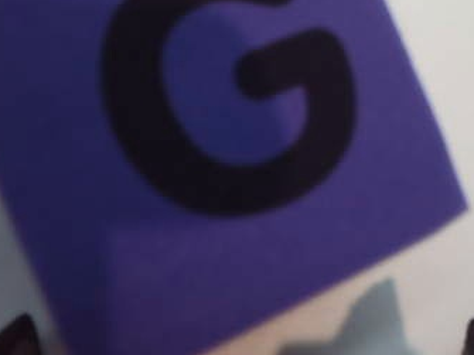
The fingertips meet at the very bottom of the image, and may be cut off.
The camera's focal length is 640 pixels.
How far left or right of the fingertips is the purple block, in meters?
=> left by 0.005 meters
